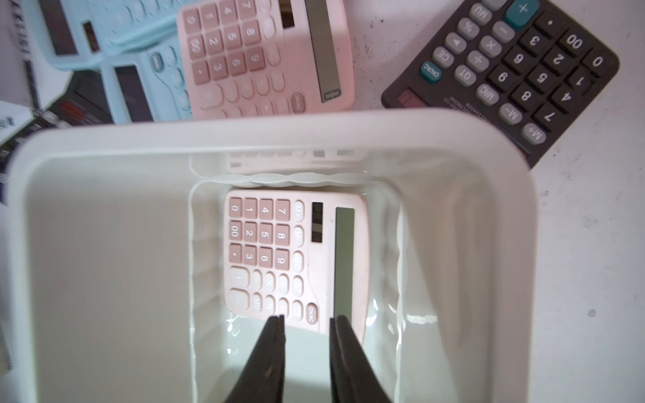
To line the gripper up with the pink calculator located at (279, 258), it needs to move 3.1 cm left.
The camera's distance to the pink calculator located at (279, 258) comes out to 20.5 cm.
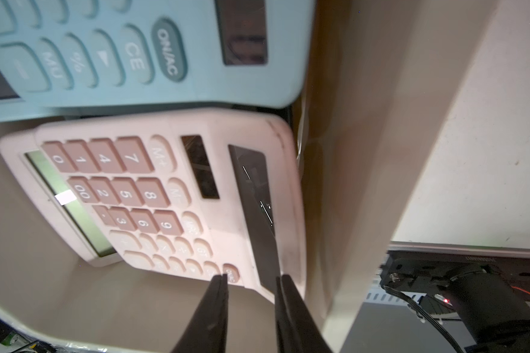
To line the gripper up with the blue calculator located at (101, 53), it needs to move 6.2 cm left.
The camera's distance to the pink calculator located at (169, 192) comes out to 11.2 cm.
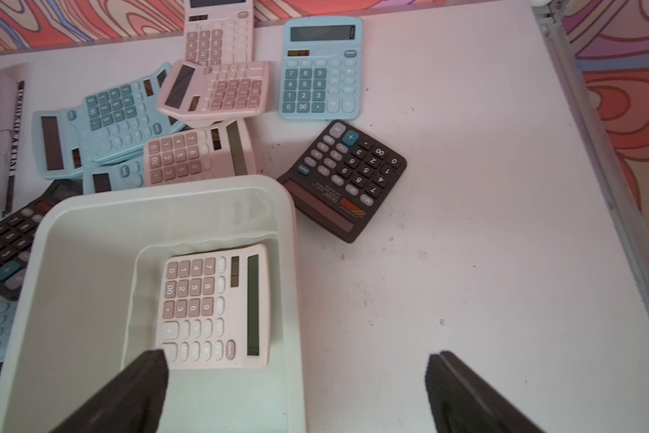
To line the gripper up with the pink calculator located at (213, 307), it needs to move 10.2 cm left.
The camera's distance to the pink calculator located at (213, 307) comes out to 30.7 cm.
